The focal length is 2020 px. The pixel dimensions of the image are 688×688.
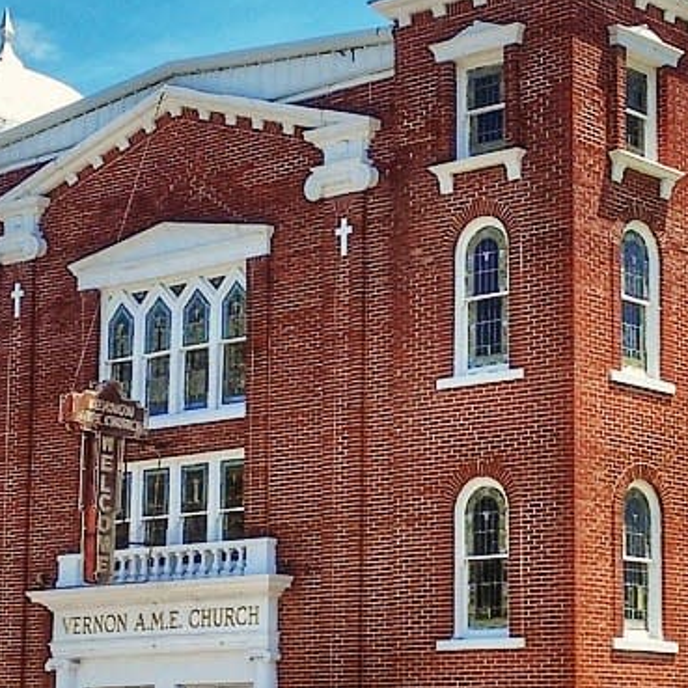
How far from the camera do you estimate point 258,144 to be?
96.6 ft

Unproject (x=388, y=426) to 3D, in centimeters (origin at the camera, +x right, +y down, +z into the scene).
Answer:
(60, 109, 2690)

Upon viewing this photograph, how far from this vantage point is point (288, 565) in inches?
1087

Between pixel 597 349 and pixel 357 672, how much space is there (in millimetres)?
5328

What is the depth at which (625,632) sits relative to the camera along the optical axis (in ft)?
83.9

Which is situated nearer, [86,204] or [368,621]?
[368,621]

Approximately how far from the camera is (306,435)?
27.9 meters

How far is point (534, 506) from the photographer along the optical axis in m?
25.1

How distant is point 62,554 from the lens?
30.5m

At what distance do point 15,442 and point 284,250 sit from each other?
603 cm

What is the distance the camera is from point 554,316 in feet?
83.4

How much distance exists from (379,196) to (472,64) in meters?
2.20

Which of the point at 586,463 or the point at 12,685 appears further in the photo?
the point at 12,685

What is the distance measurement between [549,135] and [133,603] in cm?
918

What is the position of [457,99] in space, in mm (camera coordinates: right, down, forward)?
(1516, -3254, 27007)

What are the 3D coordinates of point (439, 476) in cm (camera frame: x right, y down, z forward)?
(123, 172, 2618)

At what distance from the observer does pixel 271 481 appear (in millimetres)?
28154

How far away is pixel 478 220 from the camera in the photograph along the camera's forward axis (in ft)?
87.0

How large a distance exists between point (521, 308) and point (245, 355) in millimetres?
4949

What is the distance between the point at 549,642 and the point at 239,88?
1008cm
